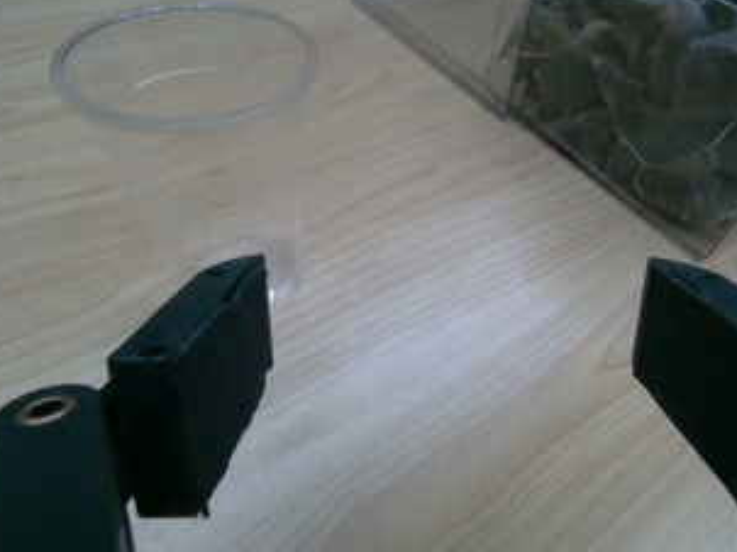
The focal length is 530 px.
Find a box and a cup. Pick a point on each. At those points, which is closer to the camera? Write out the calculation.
Box: pixel (677, 69), depth ≈ 22.1 cm
Cup: pixel (184, 76), depth ≈ 18.1 cm
Compare the depths: 18.1 < 22.1
Closer: cup
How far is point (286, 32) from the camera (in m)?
0.167
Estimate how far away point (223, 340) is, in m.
0.080
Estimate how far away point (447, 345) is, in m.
0.202
